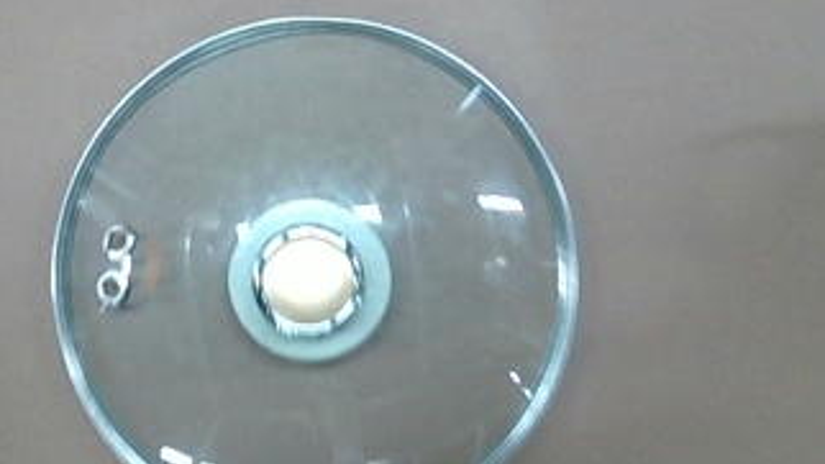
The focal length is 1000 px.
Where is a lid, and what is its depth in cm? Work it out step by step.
Position in the image: (316, 247)
Opposite edges: (52, 280), (575, 280)
Span in the image = 575 − 52 = 523 px
Real span ≈ 24.1 cm
Distance from the camera = focal length × real span / span in the image = 1000 × 24.1 / 523 = 46.1 cm
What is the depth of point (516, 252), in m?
0.459
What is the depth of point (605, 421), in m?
0.454
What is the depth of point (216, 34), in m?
0.467
